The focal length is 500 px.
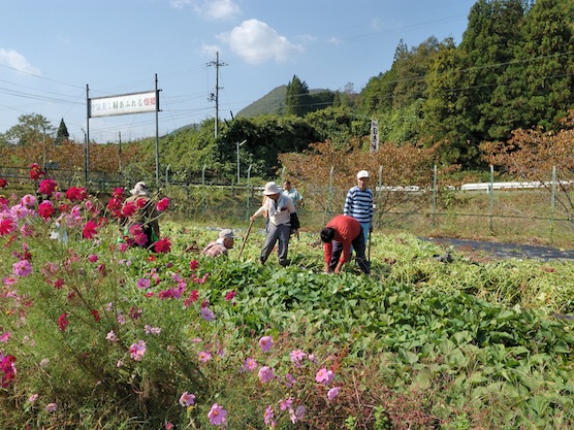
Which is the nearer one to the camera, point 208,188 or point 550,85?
point 208,188

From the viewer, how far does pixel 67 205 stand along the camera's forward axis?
106 inches

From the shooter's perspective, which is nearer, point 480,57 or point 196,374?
point 196,374

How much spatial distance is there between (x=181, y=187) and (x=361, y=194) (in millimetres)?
12360

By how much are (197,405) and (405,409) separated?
1007 mm

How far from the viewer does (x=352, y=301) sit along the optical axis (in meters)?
4.14

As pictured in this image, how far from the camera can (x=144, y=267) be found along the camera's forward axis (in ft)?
17.4

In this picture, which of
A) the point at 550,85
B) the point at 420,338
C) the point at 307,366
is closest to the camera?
the point at 307,366

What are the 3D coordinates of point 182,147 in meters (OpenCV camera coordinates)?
(-7.55, -4.83, 35.64)

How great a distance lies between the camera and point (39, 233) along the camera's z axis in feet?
7.66

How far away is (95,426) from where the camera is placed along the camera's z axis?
237 cm

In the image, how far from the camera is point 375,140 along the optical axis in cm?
1653

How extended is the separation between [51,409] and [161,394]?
1.68ft

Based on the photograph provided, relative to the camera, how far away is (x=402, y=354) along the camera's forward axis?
10.2 feet

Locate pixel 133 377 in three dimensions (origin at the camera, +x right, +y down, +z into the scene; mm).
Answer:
(-734, 781, 2362)

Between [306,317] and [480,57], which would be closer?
[306,317]

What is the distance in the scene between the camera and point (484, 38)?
115ft

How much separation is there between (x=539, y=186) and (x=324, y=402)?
516 inches

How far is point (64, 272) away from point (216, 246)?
4104 millimetres

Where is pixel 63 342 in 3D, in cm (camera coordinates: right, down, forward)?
(-103, 59, 227)

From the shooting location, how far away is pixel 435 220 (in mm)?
14143

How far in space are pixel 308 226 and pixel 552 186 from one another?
6444 millimetres

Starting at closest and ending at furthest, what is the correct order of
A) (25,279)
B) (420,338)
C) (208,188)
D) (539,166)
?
1. (25,279)
2. (420,338)
3. (539,166)
4. (208,188)
